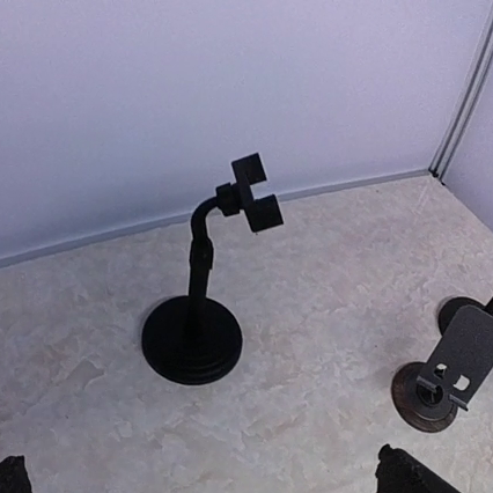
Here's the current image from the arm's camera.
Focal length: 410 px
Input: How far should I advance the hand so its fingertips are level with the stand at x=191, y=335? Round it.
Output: 31 centimetres
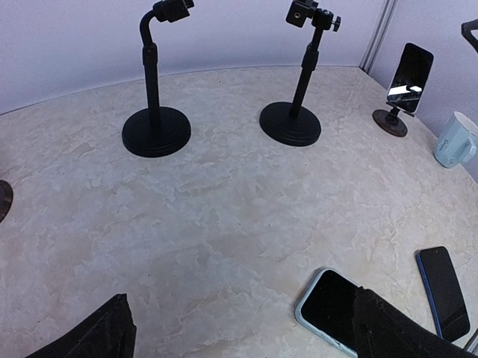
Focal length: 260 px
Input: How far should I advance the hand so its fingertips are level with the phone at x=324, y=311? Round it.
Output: 10 centimetres
